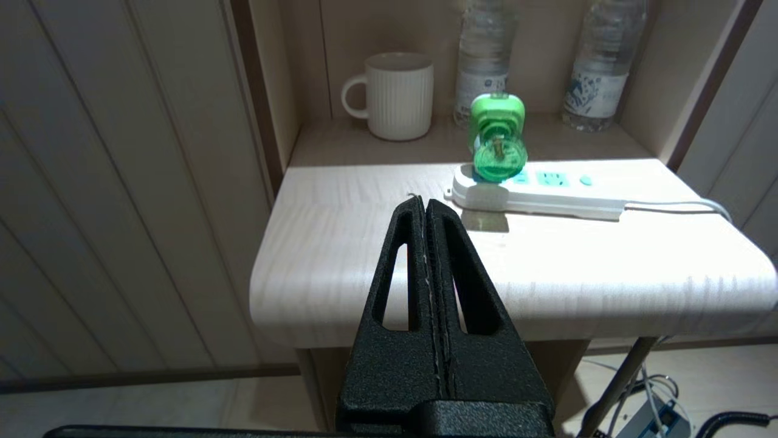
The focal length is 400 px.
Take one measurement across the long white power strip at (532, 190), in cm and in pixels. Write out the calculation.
Real span ~ 27.4 cm
Opposite edges: (447, 190), (690, 190)
Span in the image = 690 - 447 = 243 px
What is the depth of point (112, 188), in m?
0.716
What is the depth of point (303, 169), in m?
0.485
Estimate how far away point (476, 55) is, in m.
0.497
